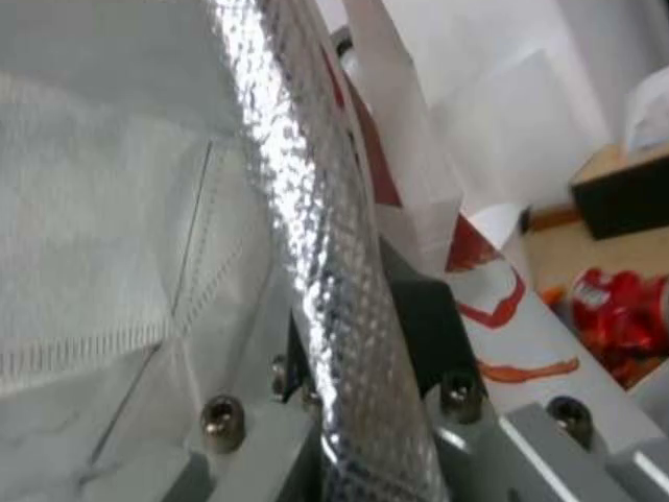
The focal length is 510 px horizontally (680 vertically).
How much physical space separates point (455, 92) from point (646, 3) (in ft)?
1.043

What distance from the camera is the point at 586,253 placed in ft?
2.561

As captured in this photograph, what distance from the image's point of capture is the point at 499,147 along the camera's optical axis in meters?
0.946

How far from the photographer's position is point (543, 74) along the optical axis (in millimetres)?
797

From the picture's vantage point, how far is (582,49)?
765 mm

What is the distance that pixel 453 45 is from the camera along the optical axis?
3.029 feet

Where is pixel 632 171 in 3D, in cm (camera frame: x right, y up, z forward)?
(39.4, 7.8, 67.7)

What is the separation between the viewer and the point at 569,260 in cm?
79.3

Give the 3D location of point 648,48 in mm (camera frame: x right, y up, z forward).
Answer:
(499, 242, 814)

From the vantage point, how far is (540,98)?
2.687 feet

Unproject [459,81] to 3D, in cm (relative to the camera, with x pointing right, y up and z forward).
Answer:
(23.3, 23.6, 95.1)

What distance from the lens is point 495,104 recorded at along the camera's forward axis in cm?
90.5

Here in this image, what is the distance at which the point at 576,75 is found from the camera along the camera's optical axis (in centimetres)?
76.2
